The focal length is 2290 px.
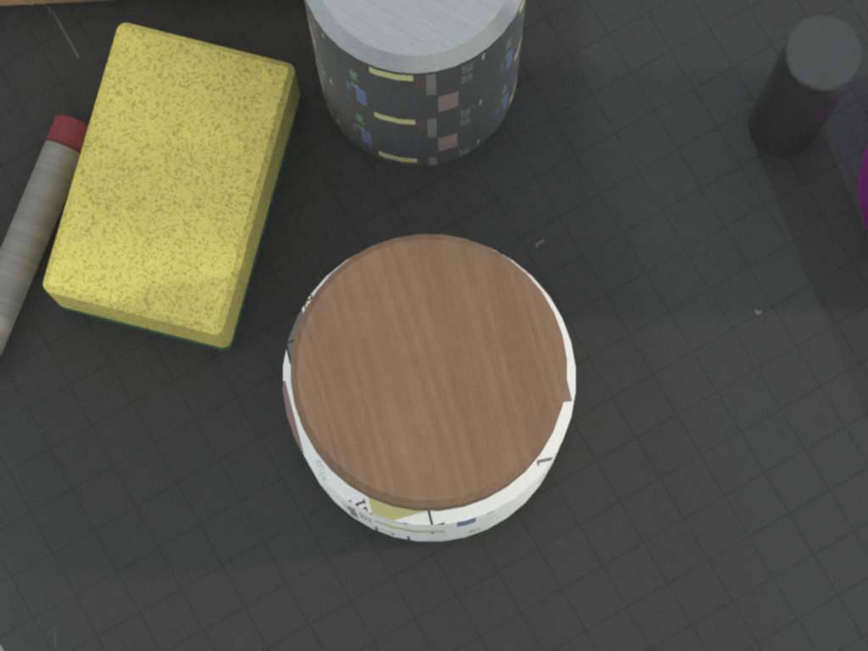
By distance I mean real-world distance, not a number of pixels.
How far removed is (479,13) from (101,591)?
23.3 centimetres

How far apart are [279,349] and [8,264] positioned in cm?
9.3

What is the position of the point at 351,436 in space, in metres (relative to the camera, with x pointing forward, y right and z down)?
(0.659, -0.024, 0.032)

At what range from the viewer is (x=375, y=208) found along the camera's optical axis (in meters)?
0.767

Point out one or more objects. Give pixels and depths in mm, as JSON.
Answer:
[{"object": "sponge", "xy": [174, 186], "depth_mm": 730}]

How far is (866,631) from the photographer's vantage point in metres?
0.743

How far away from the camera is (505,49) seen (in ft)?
2.219

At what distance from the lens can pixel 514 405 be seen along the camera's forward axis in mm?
660

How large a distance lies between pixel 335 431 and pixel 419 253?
0.057 meters

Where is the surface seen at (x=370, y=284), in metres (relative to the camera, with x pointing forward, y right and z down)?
(0.666, -0.019, -0.012)

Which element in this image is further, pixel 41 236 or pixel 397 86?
pixel 41 236

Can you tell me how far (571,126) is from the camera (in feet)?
2.529

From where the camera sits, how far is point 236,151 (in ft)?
2.402

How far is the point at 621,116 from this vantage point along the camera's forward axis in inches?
30.37

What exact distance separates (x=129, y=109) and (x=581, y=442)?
0.599 ft

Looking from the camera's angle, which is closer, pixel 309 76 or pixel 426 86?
pixel 426 86

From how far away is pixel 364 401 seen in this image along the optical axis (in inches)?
26.02
